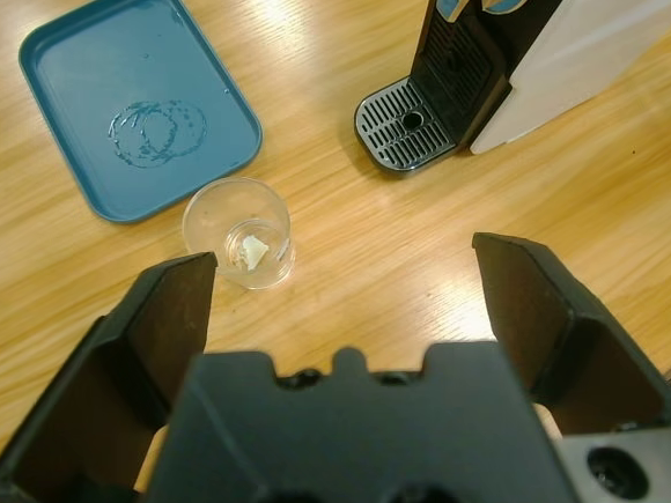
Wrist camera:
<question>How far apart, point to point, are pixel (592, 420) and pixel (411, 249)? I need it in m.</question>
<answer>Approximately 0.259 m</answer>
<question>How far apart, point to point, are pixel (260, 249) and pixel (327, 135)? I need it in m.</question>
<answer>Approximately 0.133 m</answer>
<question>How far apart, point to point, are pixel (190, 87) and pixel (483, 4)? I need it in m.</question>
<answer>Approximately 0.271 m</answer>
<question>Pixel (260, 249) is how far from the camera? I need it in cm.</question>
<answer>Approximately 31.5 cm</answer>
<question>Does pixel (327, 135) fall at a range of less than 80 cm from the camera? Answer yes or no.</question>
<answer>Yes</answer>
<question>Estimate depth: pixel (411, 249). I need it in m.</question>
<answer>Approximately 0.326 m</answer>
